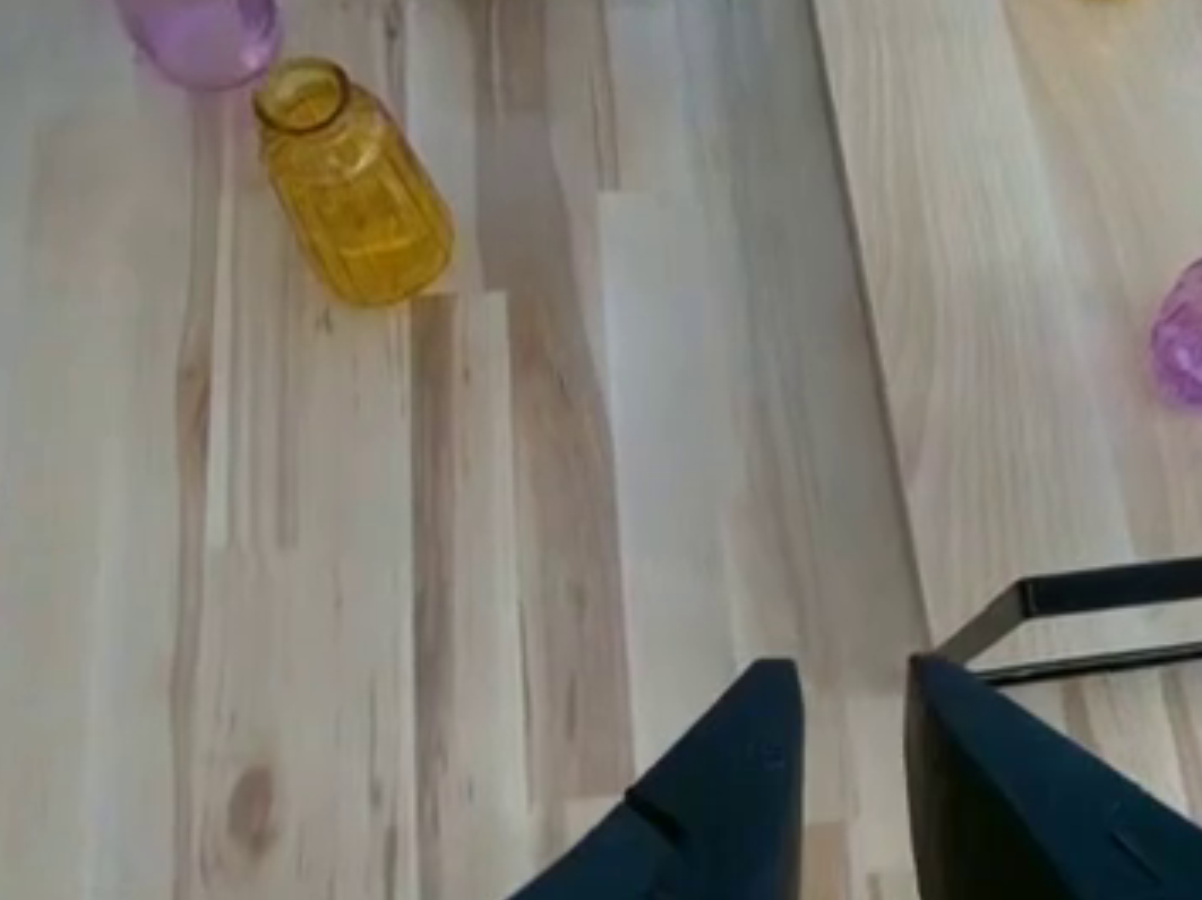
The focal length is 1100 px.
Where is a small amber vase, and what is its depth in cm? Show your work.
Pixel: (365, 205)
Endpoints: (290, 59), (408, 296)
Apparent size = sqrt((408 - 290)^2 + (296 - 59)^2) = 265 px
True size: about 11.1 cm
Distance = focal length * true size / apparent size = 1100 * 11.1 / 265 = 46.1 cm
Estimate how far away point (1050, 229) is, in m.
0.473
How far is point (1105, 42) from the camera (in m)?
0.502
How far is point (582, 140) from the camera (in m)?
0.531
